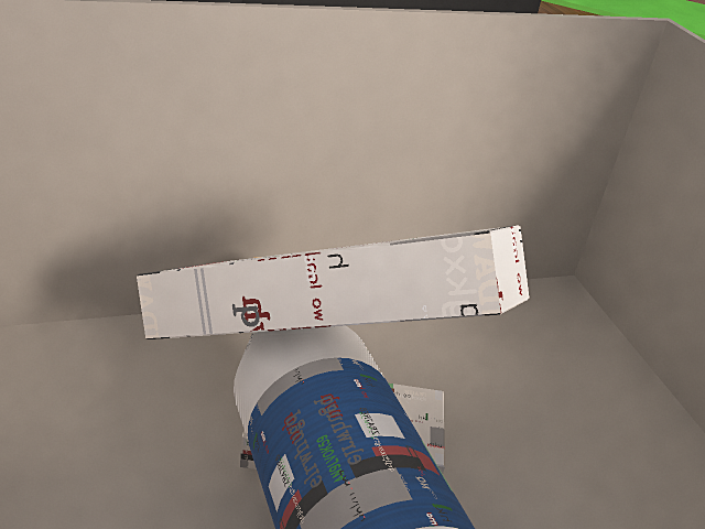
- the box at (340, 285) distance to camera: 0.353 m
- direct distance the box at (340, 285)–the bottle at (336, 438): 0.068 m
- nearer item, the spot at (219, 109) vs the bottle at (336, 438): the bottle at (336, 438)
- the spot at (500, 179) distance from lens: 0.567 m
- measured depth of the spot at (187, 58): 0.447 m
